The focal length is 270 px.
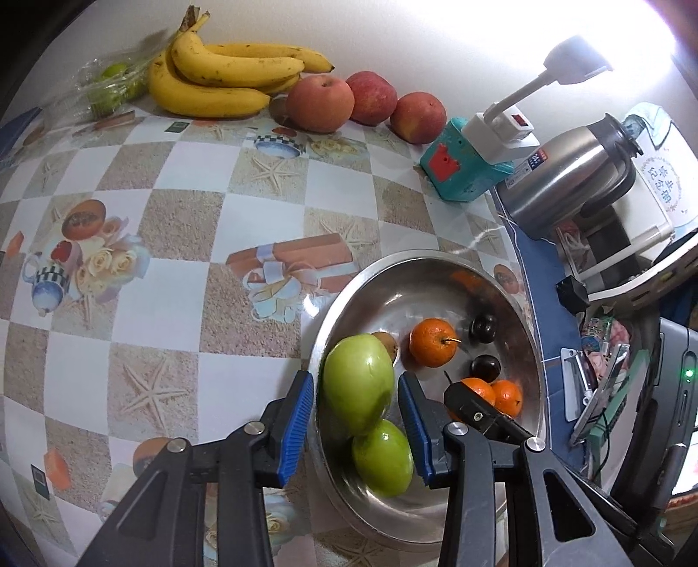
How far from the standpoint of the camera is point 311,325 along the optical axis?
7.09 inches

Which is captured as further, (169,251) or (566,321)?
(566,321)

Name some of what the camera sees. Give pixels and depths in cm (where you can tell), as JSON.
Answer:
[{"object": "white plug lamp", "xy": [506, 131], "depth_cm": 17.5}, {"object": "shiny metal bowl", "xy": [530, 349], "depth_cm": 22.5}, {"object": "big green fruit", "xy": [358, 383], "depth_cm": 11.3}, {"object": "steel jug", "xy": [567, 174]}, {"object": "teal box", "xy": [458, 174], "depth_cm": 25.8}]

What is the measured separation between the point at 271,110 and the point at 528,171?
38.2cm

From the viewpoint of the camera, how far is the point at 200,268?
0.525 ft

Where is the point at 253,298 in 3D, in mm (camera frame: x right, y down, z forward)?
(-67, -5, 169)

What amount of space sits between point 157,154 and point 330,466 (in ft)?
0.93

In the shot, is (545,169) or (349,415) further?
(545,169)

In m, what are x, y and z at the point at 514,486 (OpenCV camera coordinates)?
(0.049, 0.054, 0.056)

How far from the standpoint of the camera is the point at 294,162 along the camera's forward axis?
21.9 cm

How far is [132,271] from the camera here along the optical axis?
13.8cm

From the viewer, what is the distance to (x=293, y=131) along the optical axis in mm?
236

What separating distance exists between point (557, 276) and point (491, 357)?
323mm

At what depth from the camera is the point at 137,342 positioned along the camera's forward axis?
12.9 cm

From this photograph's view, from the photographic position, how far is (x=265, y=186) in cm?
19.8

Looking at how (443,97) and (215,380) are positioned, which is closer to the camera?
(215,380)

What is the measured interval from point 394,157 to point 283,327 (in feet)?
0.80

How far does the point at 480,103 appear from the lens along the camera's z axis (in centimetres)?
31.5
